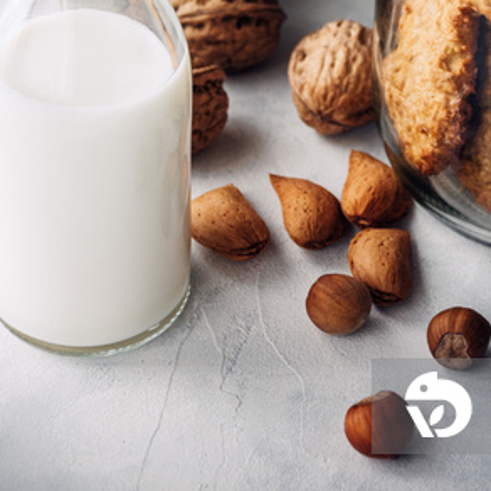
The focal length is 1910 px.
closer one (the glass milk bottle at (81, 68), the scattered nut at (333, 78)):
The glass milk bottle
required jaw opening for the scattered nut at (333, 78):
3 centimetres
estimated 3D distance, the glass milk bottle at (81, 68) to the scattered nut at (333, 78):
13 centimetres
